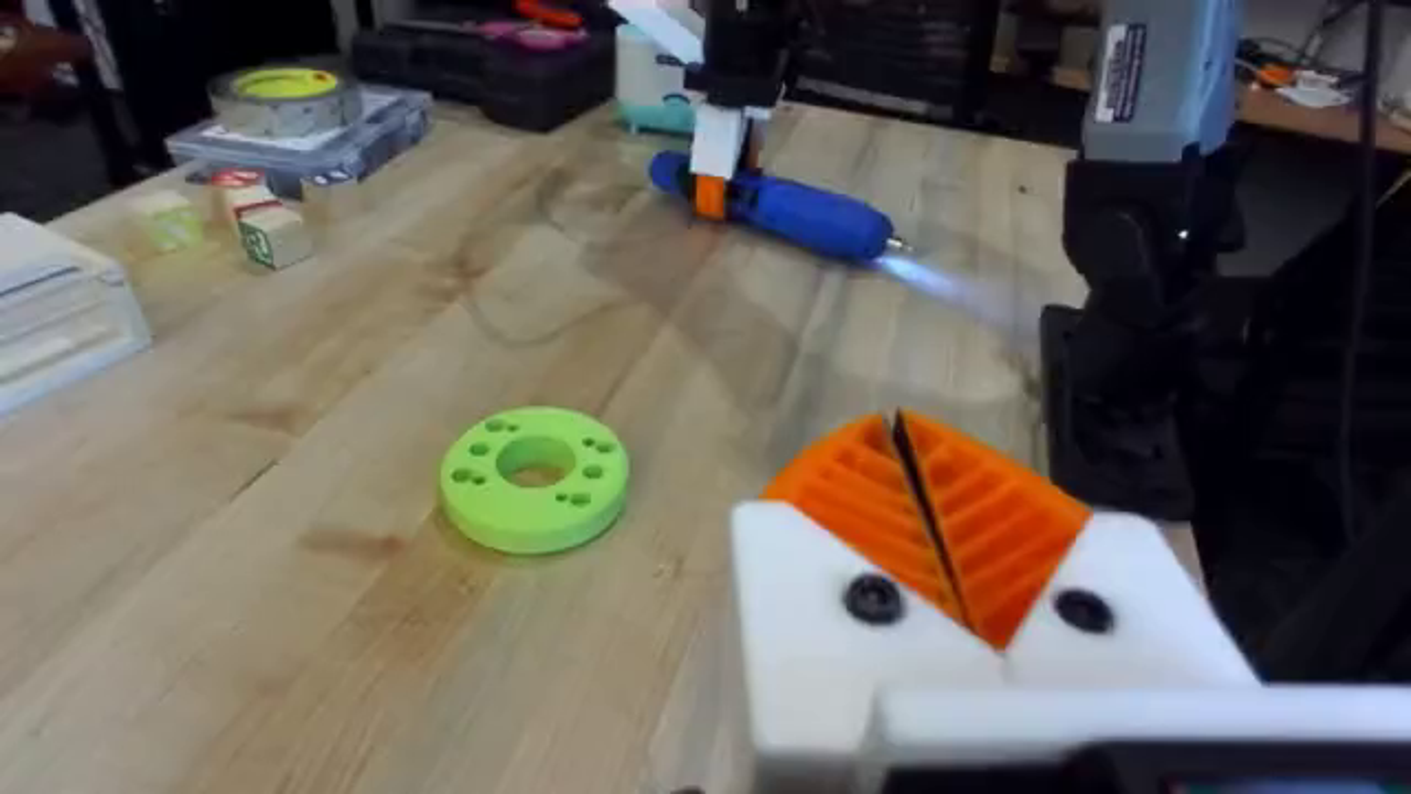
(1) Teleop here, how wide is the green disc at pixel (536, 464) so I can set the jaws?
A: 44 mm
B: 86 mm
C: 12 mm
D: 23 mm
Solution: B
